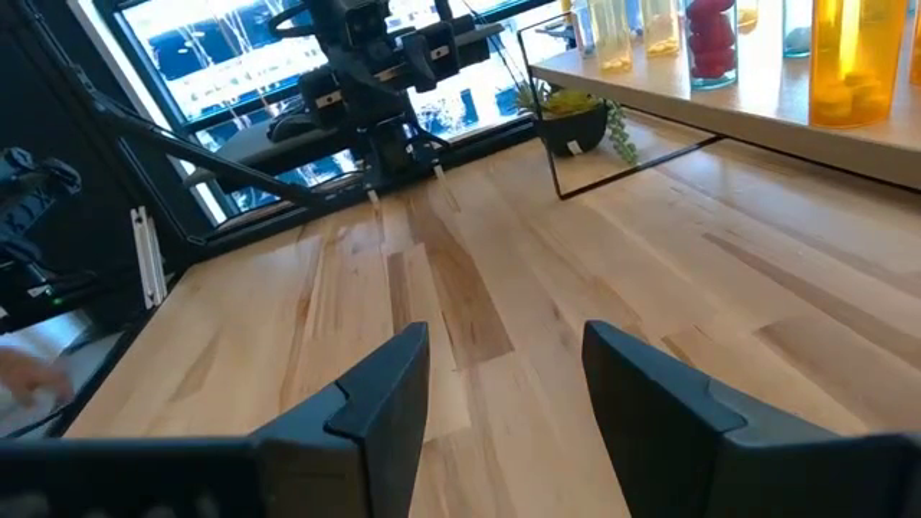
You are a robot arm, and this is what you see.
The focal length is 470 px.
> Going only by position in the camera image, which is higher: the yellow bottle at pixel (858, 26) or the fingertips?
the yellow bottle at pixel (858, 26)
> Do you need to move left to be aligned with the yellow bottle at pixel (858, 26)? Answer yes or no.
no
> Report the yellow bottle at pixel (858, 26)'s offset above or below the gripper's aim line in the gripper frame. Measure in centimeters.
up: 7.3
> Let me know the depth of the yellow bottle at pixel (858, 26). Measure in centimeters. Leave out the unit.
14.4
